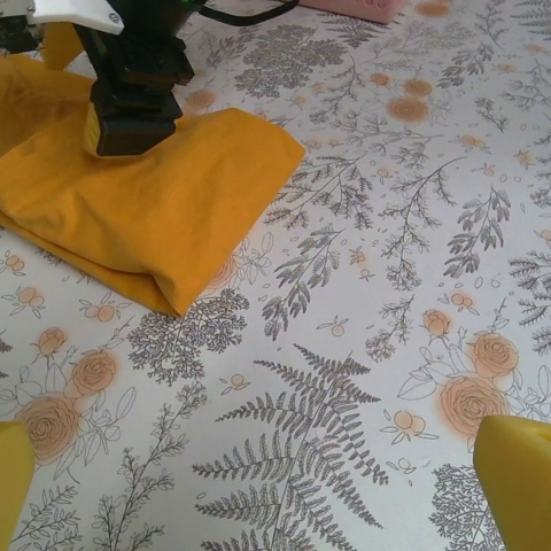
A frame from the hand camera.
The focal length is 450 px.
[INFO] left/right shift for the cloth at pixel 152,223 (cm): left: 6.6
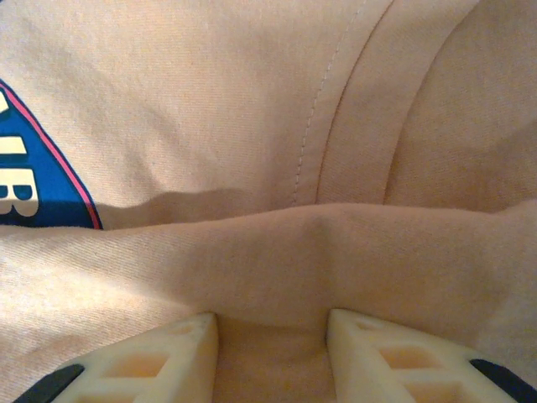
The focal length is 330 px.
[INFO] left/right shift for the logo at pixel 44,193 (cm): left: 6.9
